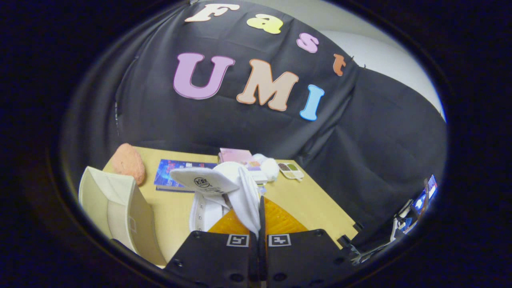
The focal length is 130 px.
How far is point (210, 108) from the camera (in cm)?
66.8
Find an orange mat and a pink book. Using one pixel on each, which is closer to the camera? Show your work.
Orange mat: at (280, 220), depth ~ 9.4 cm
Pink book: at (235, 155), depth ~ 61.1 cm
Compare the depths: 9.4 < 61.1
Closer: orange mat
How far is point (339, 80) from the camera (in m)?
0.837
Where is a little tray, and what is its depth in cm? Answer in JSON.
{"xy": [292, 171], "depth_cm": 78.6}
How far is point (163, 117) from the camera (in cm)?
57.9
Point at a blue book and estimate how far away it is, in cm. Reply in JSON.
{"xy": [164, 174], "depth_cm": 39.7}
